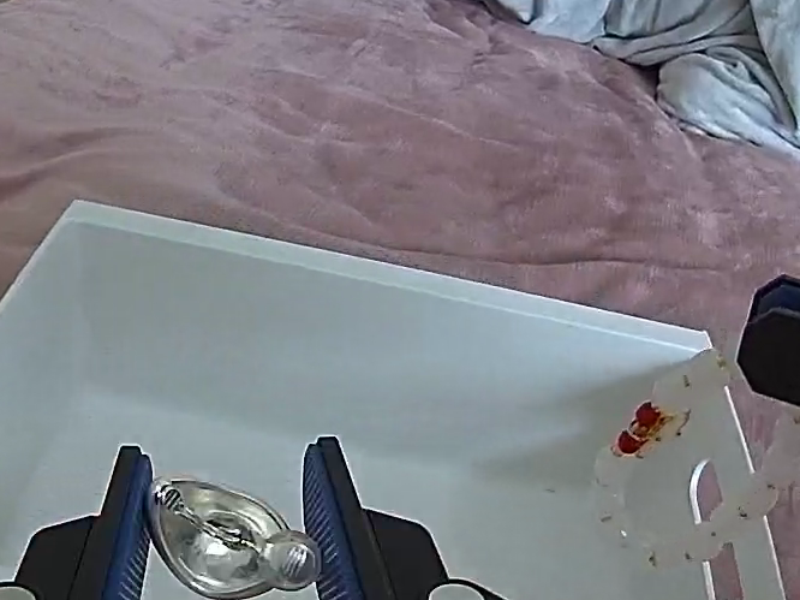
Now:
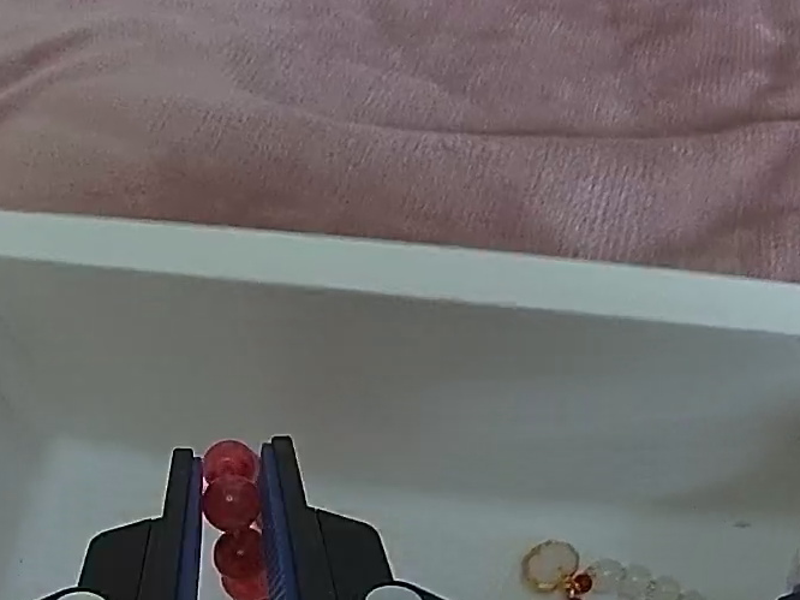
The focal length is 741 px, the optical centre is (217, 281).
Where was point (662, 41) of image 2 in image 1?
[528, 202]
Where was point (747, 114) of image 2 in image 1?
[583, 255]
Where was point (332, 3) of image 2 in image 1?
[291, 145]
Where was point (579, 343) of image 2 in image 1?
[438, 319]
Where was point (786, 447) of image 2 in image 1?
[572, 420]
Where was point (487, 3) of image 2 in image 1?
[403, 162]
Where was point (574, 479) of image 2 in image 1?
[433, 434]
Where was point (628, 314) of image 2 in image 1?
[466, 302]
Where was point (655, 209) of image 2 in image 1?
hidden
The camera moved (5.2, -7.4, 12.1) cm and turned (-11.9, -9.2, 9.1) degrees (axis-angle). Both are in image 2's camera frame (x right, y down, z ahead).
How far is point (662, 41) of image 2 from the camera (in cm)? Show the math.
Same point in image 1: (528, 202)
Lens distortion: too large to triangulate
Depth by eye ~ 33.9 cm
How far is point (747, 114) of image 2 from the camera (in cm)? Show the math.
Same point in image 1: (583, 255)
Lens distortion: too large to triangulate
Depth by eye ~ 29.2 cm
